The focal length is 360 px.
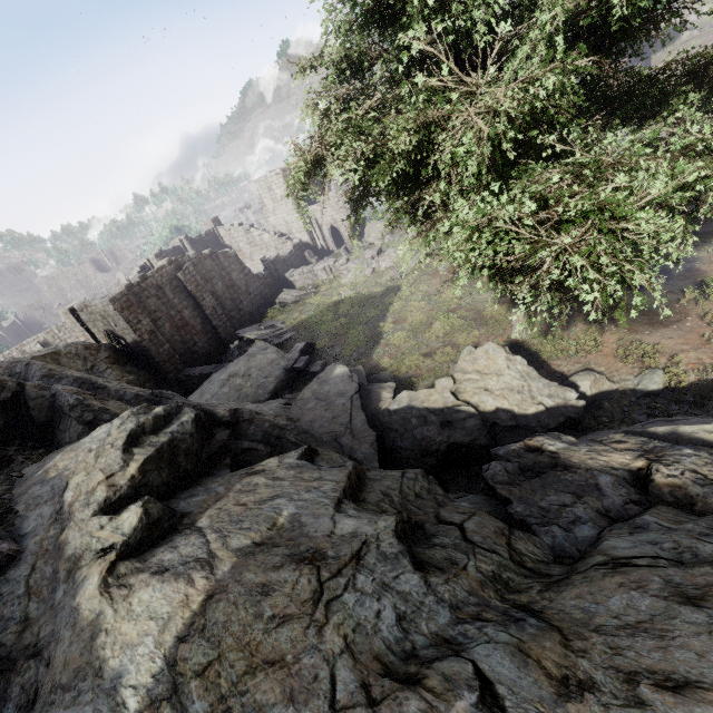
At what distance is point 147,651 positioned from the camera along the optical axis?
3.06 m

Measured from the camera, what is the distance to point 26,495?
6.12 meters

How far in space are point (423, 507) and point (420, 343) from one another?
1213cm

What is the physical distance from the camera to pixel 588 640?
2480mm

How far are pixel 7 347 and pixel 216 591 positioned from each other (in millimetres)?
77048

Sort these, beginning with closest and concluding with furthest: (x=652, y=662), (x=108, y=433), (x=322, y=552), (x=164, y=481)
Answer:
(x=652, y=662) → (x=322, y=552) → (x=164, y=481) → (x=108, y=433)

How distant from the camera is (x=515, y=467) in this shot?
572 cm

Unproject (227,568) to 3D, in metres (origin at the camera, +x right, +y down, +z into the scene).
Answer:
(-1.28, 2.11, 3.54)

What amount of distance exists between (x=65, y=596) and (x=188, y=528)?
1356 mm

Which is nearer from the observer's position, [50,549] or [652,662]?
[652,662]

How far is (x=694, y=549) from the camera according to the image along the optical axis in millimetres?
3164

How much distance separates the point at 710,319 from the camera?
1051 centimetres

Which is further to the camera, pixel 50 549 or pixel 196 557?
pixel 50 549

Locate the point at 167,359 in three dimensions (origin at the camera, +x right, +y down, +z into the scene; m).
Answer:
(-12.26, 0.18, 23.14)

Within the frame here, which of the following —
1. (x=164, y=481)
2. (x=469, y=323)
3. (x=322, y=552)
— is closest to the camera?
(x=322, y=552)

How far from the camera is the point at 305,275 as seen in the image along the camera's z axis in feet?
107

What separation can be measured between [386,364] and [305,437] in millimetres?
7703

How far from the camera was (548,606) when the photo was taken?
2861 millimetres

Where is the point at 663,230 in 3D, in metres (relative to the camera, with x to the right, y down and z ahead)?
(3.76, -1.55, 4.36)

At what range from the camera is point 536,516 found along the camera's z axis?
174 inches

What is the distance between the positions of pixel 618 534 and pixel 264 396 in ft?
51.9

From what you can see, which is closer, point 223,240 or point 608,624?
point 608,624

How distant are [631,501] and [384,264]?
2497 centimetres
